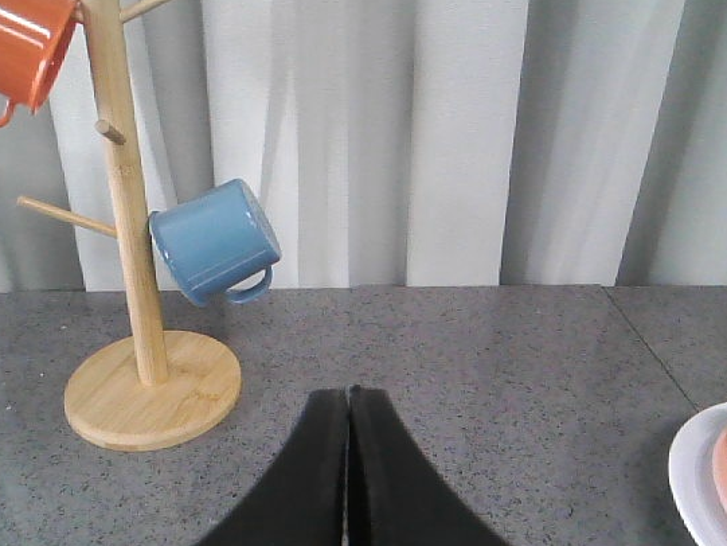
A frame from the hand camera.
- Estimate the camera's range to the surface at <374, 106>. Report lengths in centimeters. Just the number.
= 59.2
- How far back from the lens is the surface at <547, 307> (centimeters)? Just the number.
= 65.0
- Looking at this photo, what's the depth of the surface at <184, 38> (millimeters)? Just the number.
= 568
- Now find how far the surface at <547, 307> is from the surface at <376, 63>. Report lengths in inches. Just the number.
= 11.1
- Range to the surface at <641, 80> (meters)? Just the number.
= 0.566
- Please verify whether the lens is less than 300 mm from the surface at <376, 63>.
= no
